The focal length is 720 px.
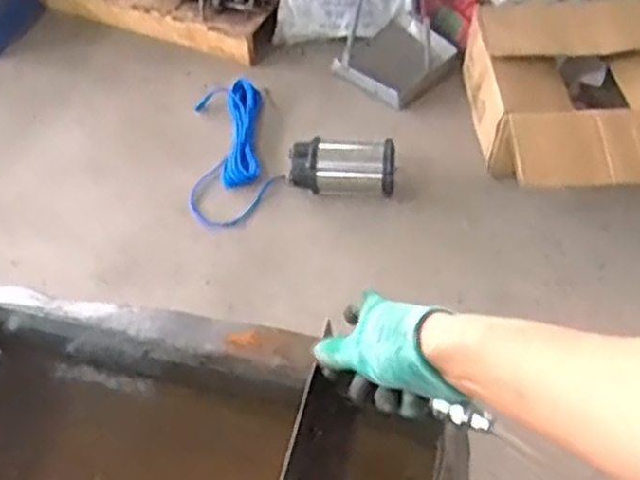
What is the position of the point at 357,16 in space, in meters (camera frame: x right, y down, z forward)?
(0.107, -0.631, 2.033)

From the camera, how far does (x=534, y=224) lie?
1.586 metres

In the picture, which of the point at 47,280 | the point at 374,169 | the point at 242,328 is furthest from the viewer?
the point at 374,169

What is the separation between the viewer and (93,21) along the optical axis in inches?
80.64

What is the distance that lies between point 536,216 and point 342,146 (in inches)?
18.61

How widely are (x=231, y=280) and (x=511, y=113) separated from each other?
0.715 meters

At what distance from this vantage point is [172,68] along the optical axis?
79.59 inches

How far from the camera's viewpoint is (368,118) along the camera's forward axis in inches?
76.08

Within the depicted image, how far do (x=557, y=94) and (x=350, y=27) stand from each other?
2.101 ft

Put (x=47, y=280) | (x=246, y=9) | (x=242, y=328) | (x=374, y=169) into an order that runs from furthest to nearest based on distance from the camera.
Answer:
(x=246, y=9) > (x=374, y=169) > (x=47, y=280) > (x=242, y=328)

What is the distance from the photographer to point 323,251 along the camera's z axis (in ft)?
5.328

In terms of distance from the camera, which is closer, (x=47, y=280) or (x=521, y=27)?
(x=47, y=280)

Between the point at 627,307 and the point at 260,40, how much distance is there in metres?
1.209

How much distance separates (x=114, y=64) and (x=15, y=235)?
0.638m

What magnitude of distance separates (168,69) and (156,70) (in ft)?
0.109

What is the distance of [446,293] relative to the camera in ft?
5.053

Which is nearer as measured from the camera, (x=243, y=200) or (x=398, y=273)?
(x=398, y=273)

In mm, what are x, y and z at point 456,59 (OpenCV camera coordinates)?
(363, -481, 1907)

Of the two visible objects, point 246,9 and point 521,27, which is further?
point 246,9

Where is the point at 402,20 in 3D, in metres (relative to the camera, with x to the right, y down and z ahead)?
(0.234, -0.621, 2.033)

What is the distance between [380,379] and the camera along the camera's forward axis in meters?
0.522

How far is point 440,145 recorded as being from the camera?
1.917 m

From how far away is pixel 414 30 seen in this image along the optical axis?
203.8cm
